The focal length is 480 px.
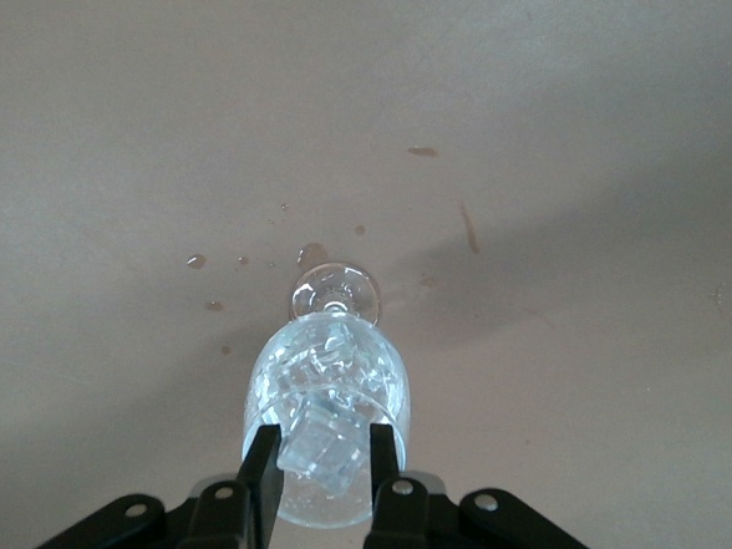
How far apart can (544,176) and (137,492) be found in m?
0.425

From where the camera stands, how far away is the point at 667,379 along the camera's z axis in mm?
398

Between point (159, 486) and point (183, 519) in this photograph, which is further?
point (159, 486)

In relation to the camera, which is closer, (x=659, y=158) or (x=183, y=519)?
(x=183, y=519)

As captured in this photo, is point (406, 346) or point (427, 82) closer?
point (427, 82)

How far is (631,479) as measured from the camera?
0.421m

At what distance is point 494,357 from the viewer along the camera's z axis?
38.9 cm

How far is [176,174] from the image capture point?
0.347 m

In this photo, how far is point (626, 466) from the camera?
1.369 ft

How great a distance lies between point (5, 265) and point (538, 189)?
0.407 m

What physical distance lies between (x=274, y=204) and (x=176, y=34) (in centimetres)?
13.2

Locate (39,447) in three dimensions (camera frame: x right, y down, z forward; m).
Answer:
(-0.277, 0.147, 0.398)

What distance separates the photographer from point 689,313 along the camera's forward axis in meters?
0.384

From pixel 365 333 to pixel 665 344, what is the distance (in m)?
0.317

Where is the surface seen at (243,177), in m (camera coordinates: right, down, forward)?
(-0.089, -0.071, 0.349)

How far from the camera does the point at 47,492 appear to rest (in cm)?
41.0

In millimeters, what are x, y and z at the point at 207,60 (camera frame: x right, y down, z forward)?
(-110, -148, 329)

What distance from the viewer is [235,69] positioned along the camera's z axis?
13.03 inches

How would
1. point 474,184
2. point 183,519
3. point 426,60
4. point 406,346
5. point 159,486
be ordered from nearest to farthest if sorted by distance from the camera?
point 183,519, point 426,60, point 474,184, point 406,346, point 159,486

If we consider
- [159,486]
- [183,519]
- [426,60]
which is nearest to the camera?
[183,519]

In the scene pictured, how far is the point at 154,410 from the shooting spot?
1.288 feet

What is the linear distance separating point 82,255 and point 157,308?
6.7cm

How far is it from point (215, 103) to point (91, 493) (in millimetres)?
347
